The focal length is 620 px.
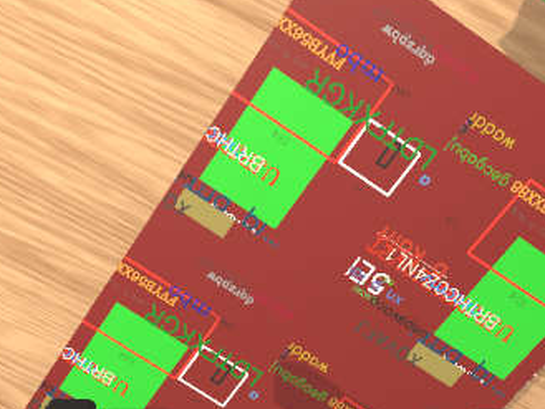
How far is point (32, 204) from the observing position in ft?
0.687

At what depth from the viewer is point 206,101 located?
0.662 ft

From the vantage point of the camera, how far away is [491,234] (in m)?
0.182

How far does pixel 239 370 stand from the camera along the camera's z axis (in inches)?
7.58

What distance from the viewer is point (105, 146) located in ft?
0.672

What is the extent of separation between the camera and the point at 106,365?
0.192 meters

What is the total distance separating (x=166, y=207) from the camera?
0.588 ft

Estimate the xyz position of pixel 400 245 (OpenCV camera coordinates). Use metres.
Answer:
(0.036, 0.012, 0.183)

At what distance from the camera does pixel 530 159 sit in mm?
177

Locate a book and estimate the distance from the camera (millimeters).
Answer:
(352, 277), 185 millimeters
